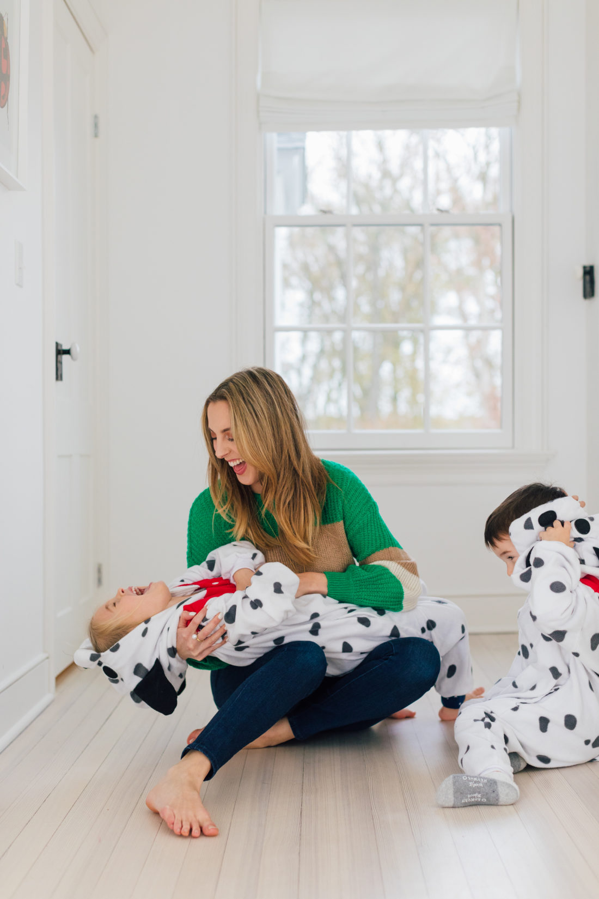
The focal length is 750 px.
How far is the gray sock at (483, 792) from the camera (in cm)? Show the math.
Endpoints: (437, 790), (518, 790)
Real size ≈ 15.5 cm
Size in the image = 518 - 437 = 81 px
Depth = focal length × real size / size in the image = 750 × 15.5 / 81 = 143.5 cm
